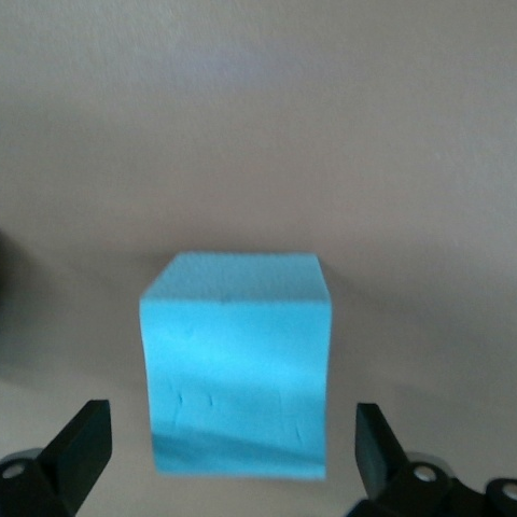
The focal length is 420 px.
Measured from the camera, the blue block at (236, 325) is 12.4 centimetres away.
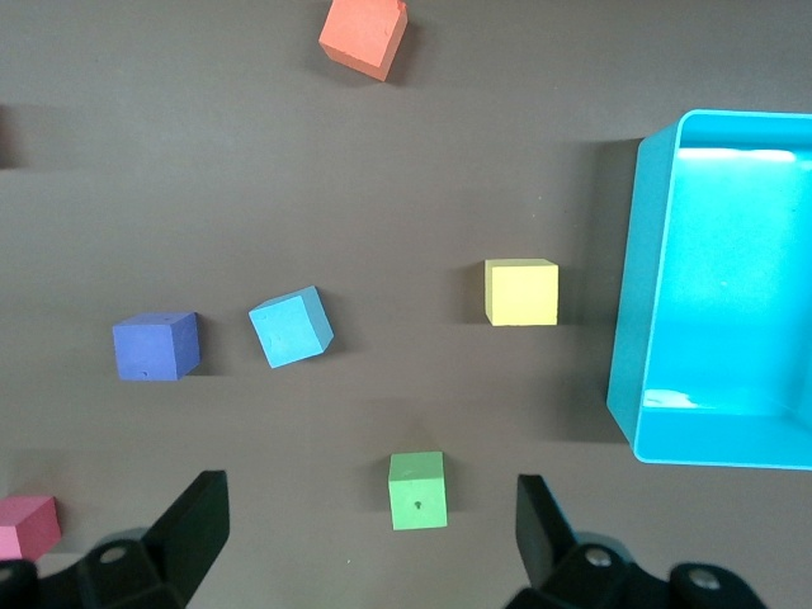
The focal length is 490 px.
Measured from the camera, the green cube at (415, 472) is 54.4 centimetres away.
